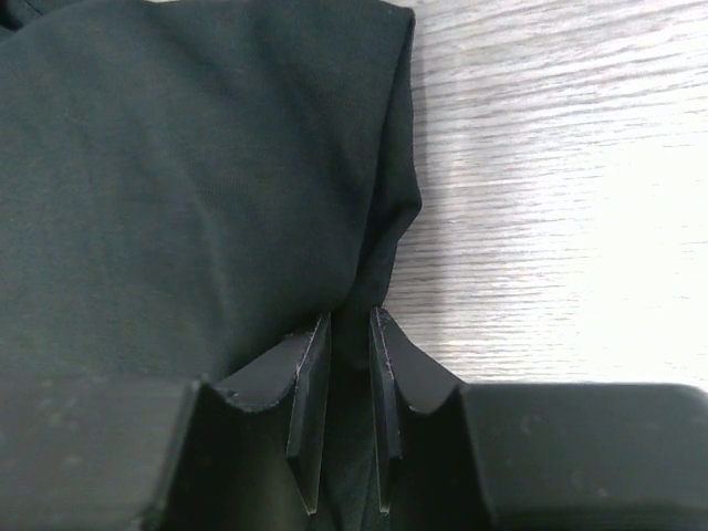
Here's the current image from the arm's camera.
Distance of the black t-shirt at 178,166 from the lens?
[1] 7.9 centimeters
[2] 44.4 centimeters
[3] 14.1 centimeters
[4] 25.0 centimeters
[3]
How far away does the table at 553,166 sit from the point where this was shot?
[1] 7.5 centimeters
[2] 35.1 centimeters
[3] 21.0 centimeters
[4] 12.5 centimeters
[4]
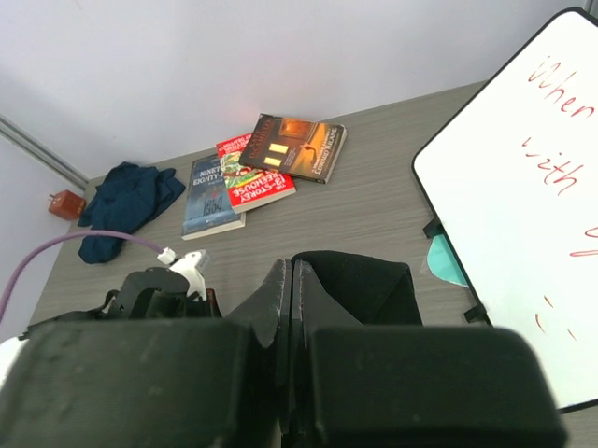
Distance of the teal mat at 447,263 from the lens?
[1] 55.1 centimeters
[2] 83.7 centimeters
[1]
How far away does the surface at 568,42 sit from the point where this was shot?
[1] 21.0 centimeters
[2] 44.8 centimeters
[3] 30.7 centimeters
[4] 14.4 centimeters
[2]
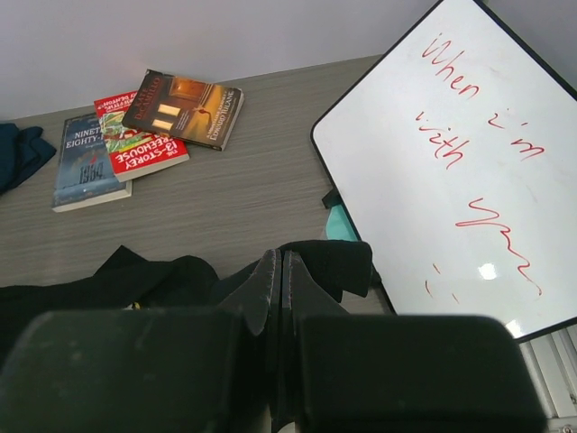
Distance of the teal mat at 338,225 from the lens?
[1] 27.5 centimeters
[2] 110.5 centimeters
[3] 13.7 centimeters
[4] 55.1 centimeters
[4]
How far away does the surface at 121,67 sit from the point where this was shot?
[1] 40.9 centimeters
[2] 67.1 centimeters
[2]
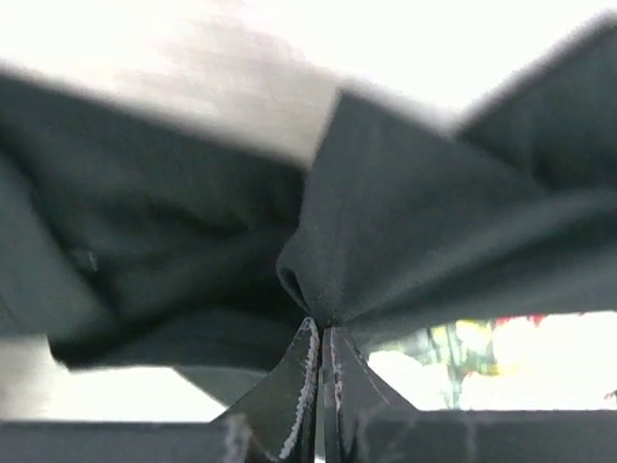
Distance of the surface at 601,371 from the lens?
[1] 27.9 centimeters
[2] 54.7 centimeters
[1]
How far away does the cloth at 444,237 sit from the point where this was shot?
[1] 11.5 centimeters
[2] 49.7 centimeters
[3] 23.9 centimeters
[3]
